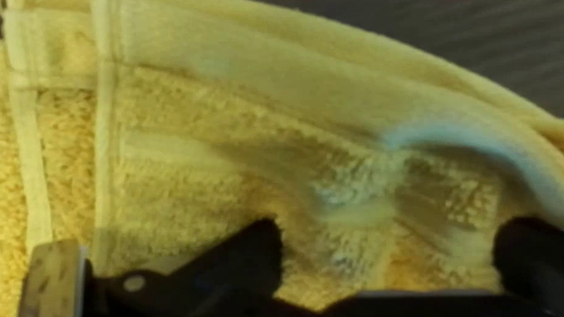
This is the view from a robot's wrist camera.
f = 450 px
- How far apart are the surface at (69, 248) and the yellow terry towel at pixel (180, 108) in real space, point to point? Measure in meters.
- 0.047 meters
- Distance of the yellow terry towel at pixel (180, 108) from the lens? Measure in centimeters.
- 12.8 centimeters
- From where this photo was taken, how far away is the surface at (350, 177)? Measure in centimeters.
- 12.6 centimeters
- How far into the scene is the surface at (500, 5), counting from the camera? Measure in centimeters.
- 13.7 centimeters
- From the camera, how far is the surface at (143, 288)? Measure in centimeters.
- 9.7 centimeters
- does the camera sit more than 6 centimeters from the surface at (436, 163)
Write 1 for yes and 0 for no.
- 1
